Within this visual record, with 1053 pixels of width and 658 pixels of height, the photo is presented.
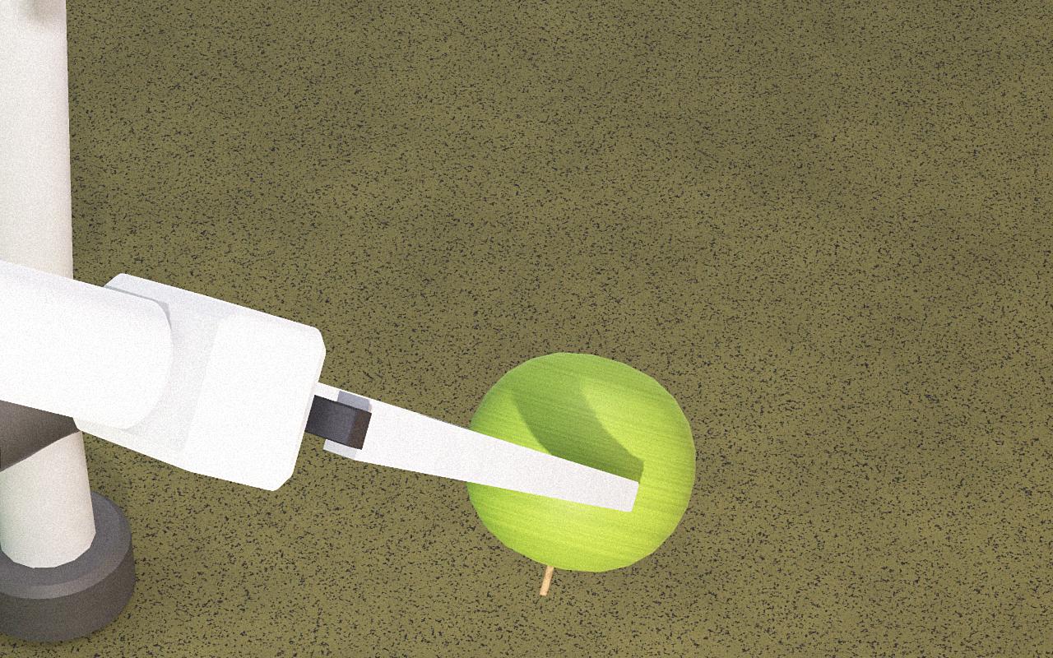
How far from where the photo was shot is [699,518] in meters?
1.657

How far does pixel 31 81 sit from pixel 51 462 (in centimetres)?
22.4

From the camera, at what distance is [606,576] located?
1.629m

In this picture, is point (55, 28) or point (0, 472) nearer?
point (55, 28)

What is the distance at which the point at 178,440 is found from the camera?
3.517 feet

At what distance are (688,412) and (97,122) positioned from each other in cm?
38.4

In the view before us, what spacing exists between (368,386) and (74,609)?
211 millimetres

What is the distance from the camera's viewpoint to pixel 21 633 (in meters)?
1.598

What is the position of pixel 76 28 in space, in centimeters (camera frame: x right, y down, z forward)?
(-24.5, -16.4, 195.9)

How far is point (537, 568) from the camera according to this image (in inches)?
64.32

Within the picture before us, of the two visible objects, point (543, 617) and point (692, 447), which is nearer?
point (692, 447)

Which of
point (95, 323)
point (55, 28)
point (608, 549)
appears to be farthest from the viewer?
point (55, 28)

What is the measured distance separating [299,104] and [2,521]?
395mm

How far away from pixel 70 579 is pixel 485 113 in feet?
1.382

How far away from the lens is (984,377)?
1.727 meters

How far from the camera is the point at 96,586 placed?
1.589 m

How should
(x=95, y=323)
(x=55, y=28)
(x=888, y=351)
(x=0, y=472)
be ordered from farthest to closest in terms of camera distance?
(x=888, y=351), (x=0, y=472), (x=55, y=28), (x=95, y=323)

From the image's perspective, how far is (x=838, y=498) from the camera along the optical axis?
166.5cm

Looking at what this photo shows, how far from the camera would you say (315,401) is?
3.575 ft

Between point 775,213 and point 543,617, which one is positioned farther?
point 775,213

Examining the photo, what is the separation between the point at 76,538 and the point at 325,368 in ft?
0.648

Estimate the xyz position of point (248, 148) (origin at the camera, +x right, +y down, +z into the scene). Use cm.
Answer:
(-14.5, -9.4, 187.5)

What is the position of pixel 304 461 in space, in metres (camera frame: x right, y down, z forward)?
(-0.104, 0.062, 1.692)
